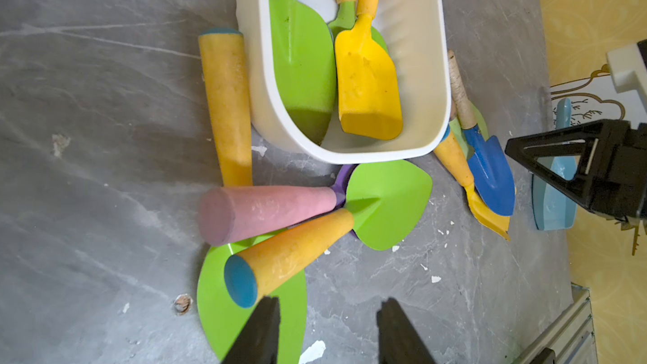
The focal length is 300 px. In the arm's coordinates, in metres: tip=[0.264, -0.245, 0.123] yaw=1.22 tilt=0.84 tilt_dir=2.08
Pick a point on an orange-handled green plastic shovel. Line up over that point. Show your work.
Orange-handled green plastic shovel: at (290, 251)
Going straight down, the gripper lands at: (241, 268)
Error right in the image ≈ 0.028 m
Error up in the image ≈ 0.004 m
Image right, in the arm's axes = (cos(yaw), sin(yaw)) = (cos(1.22), sin(1.22)) = (0.344, 0.939)
Image up, in the arm's axes = (-sin(yaw), cos(yaw)) = (-0.939, 0.344)
Move = error right · image right + error up · image up = 0.028 · (0.344, 0.939) + 0.004 · (-0.939, 0.344) = (0.006, 0.028) m
Target = tip + move = (0.264, -0.245) + (0.006, 0.028) = (0.270, -0.217) m
Distance to move = √(0.006² + 0.028²) = 0.029 m
Already lined up (within 0.02 m)? 0.029 ≥ 0.02, so no
